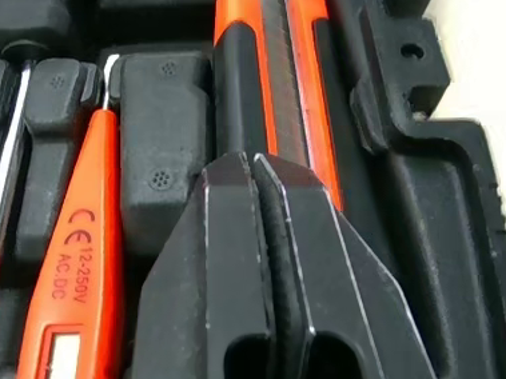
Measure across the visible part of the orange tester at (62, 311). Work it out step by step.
True span ~ 1.8 cm
Edge pixels: (29, 305), (122, 322)
Span in pixels = sqrt((122 - 29)**2 + (322 - 305)**2) = 95 px
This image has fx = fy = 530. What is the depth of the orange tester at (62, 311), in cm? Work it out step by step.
Depth = focal length * true span / span in pixels = 530 * 1.8 / 95 = 10.0 cm
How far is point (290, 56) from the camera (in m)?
0.125
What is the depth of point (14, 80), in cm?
12.8
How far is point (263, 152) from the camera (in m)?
0.106
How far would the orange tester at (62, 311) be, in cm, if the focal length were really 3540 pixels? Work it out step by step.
Depth = focal length * true span / span in pixels = 3540 * 1.8 / 95 = 67.1 cm
